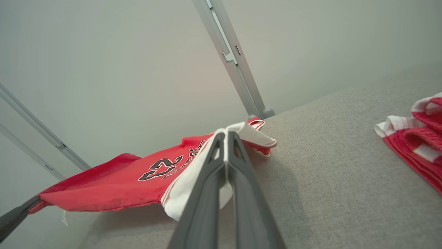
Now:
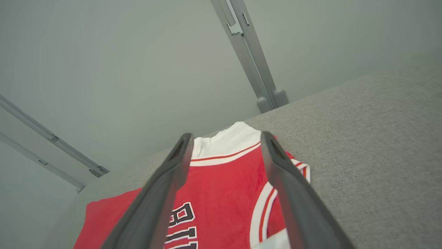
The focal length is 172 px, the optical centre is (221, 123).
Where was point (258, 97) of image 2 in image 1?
[249, 114]
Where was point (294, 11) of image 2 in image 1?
[277, 45]
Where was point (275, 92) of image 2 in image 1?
[264, 110]
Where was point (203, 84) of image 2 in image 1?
[202, 102]
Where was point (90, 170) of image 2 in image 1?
hidden
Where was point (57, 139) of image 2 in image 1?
[64, 147]
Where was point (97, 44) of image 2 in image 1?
[113, 64]
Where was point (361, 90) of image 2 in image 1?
[319, 105]
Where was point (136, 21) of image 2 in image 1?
[148, 48]
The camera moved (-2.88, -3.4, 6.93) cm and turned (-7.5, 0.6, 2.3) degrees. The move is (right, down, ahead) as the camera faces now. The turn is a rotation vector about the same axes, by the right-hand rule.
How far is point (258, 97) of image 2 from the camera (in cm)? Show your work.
Same point in image 1: (249, 114)
Lens distortion: small
Corrected for the turn = (249, 114) rotated by (7.5, -0.6, -2.3) degrees = (247, 90)
Parallax in x = 247 − 258 = -11 px
Pixels from centre = 247 − 221 = 26 px
Depth = (focal length × move right − pixels from centre × move ahead) ÷ parallax = (172 × (-2.88) − 26 × 6.93) ÷ (-11) = (-495.36 − 180.18) ÷ (-11) = -675.54 ÷ (-11) = 61.4 cm
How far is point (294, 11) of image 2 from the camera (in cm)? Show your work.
Same point in image 1: (277, 45)
Lens distortion: small
Corrected for the turn = (277, 45) rotated by (7.5, -0.6, -2.3) degrees = (275, 14)
Parallax in x = 275 − 294 = -19 px
Pixels from centre = 275 − 221 = 54 px
Depth = (focal length × move right − pixels from centre × move ahead) ÷ parallax = (172 × (-2.88) − 54 × 6.93) ÷ (-19) = (-495.36 − 374.22) ÷ (-19) = -869.58 ÷ (-19) = 45.8 cm
